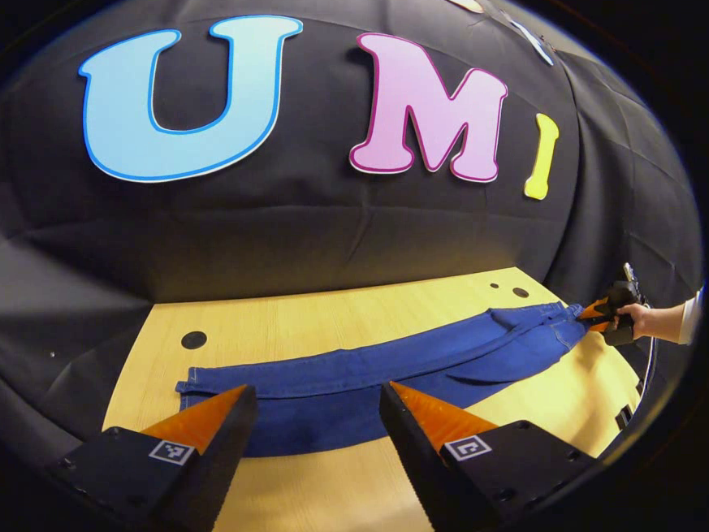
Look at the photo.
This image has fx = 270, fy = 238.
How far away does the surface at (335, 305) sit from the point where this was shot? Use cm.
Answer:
roughly 55.7 cm
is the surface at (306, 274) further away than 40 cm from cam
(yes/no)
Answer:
yes
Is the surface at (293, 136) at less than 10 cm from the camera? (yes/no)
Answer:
no
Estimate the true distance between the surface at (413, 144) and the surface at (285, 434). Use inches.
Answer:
roughly 20.3 in
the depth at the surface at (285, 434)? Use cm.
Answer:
roughly 26.9 cm
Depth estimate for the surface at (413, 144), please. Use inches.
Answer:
roughly 14.4 in
